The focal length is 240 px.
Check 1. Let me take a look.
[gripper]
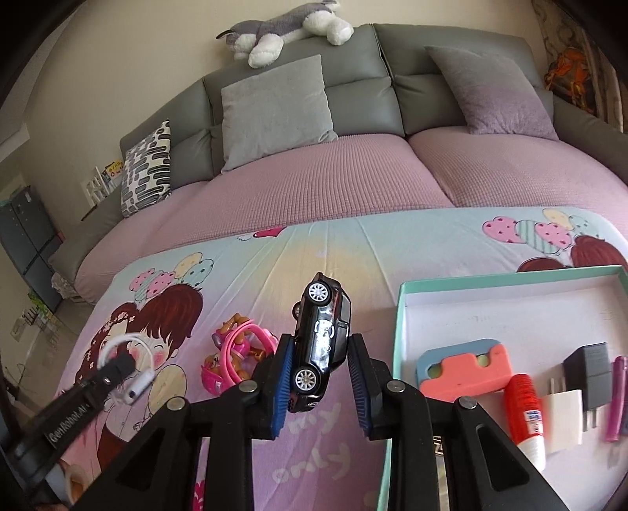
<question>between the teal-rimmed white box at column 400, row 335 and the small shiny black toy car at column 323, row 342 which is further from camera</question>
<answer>the teal-rimmed white box</answer>
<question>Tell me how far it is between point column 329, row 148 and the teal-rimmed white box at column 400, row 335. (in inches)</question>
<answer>23.2 in</answer>
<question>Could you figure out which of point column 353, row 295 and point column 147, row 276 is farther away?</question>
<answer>point column 147, row 276</answer>
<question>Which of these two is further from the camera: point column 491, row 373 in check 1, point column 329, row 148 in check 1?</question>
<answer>point column 329, row 148 in check 1</answer>
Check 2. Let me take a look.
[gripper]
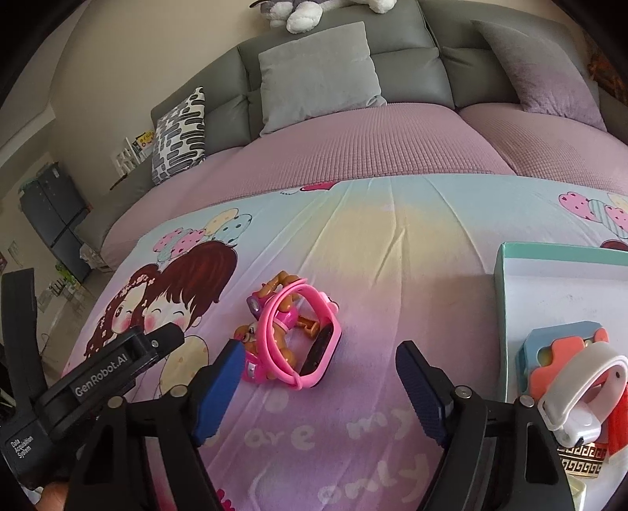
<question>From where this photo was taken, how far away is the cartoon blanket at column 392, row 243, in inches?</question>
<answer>7.4 in</answer>
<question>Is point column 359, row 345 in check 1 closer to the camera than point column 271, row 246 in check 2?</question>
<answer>yes</answer>
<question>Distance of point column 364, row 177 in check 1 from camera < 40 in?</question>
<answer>yes</answer>
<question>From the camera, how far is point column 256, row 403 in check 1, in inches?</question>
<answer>2.9 in</answer>
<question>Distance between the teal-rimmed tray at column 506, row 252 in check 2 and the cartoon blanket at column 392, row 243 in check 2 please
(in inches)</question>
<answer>3.6 in</answer>
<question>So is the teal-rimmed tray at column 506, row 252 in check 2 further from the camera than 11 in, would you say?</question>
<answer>no</answer>
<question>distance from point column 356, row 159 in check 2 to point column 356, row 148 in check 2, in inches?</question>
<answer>1.9 in</answer>
